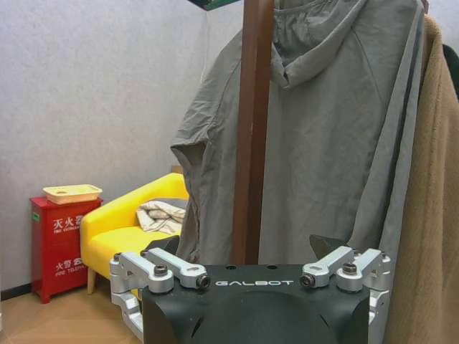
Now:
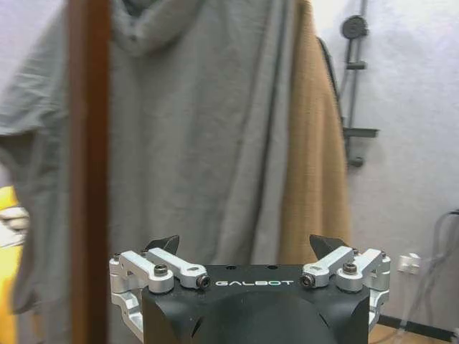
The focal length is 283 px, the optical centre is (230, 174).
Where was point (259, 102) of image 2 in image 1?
[390, 123]
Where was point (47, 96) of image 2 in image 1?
[211, 116]
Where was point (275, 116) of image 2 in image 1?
[403, 134]
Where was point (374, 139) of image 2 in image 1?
out of view
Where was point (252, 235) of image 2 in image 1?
[379, 226]
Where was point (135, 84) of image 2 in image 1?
[281, 107]
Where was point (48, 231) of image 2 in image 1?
[207, 214]
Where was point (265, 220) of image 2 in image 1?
[391, 215]
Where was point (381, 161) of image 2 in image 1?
out of view
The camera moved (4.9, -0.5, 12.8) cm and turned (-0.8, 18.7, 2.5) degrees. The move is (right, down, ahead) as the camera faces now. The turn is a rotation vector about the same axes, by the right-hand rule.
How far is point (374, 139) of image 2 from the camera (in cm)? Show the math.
Match in image 1: out of view, so can't triangulate
Depth by eye ≈ 158.9 cm
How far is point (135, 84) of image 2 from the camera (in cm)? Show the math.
Match in image 1: (281, 107)
Lens distortion: small
With the camera's turn undone = (281, 107) rotated by (0.8, -18.7, -2.5) degrees = (185, 103)
Shift in x = 185 - 135 = 50 px
Pixels from centre = 185 - 230 = -45 px
Depth = (focal length * move right - pixels from centre * move ahead) / shift = (283 * 4.9 - (-45) * 12.8) / 50 = (1386.7 - (-576)) / 50 = 1962.7 / 50 = 39.3 cm
